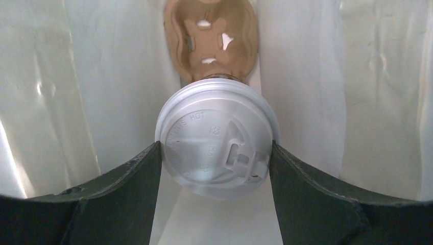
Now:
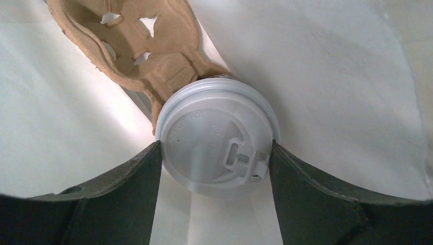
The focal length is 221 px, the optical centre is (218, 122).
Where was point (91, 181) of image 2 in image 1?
on the gripper
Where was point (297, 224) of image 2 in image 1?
on the gripper
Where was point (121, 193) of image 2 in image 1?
on the gripper
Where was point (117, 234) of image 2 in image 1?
on the gripper
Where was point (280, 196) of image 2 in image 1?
on the gripper
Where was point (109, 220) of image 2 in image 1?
on the gripper
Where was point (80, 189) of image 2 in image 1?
on the gripper
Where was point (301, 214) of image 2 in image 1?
on the gripper
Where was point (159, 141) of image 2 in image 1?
on the gripper
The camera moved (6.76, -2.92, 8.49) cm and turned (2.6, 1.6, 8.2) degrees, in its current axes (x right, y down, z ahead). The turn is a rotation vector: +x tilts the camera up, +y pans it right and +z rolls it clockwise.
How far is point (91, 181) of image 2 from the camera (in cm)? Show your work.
Match in image 1: it moves with the camera, so can't triangulate
Estimated depth: about 8.6 cm
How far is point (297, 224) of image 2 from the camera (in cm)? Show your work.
Match in image 1: it moves with the camera, so can't triangulate
Estimated depth: about 9.6 cm
